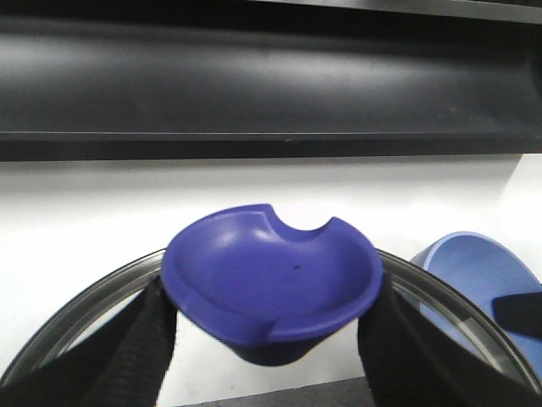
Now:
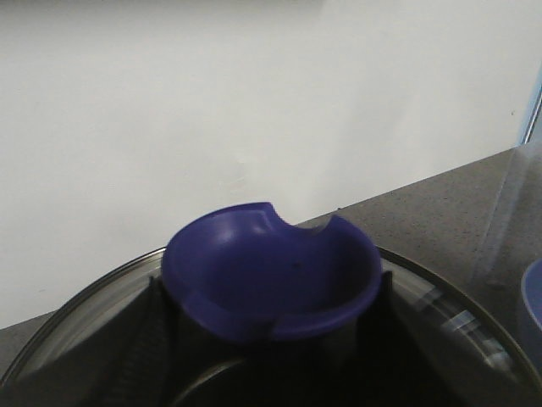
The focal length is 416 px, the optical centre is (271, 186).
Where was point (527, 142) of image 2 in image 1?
out of view
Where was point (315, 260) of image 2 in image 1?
moved
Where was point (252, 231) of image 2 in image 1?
moved
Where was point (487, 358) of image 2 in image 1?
on the gripper
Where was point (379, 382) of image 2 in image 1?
on the gripper
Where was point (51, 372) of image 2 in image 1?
on the gripper
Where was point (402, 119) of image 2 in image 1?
out of view
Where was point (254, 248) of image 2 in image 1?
moved
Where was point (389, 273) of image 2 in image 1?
on the gripper
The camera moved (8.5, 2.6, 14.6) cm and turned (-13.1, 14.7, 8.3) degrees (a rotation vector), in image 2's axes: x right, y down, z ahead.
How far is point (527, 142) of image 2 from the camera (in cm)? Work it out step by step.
In image 1: out of view, so can't triangulate
Depth ≈ 71.5 cm
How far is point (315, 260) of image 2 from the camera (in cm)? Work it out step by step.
In image 1: it moved, so can't triangulate
Depth ≈ 11.7 cm
